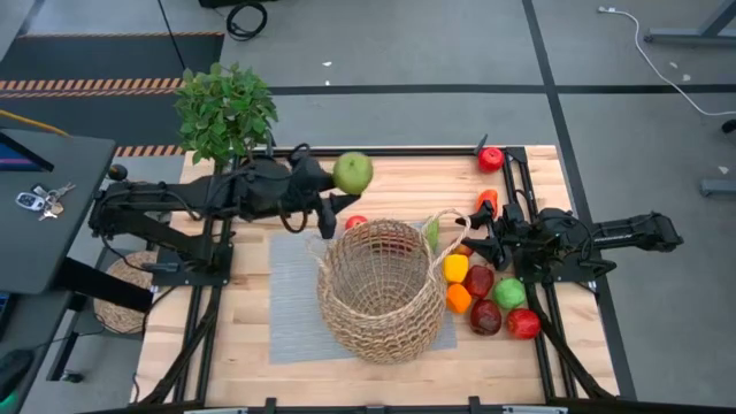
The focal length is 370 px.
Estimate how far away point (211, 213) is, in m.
0.615
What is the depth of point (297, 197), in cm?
64.5
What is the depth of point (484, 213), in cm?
86.2
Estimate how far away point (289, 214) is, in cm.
67.6
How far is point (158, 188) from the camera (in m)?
0.634
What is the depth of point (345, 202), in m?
0.701
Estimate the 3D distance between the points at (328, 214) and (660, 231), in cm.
79.1
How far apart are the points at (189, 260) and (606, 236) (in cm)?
98.3
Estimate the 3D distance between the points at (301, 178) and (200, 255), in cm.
42.2
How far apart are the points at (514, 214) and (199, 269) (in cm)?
76.5
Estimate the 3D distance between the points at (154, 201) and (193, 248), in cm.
28.9
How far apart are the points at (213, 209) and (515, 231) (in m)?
0.605
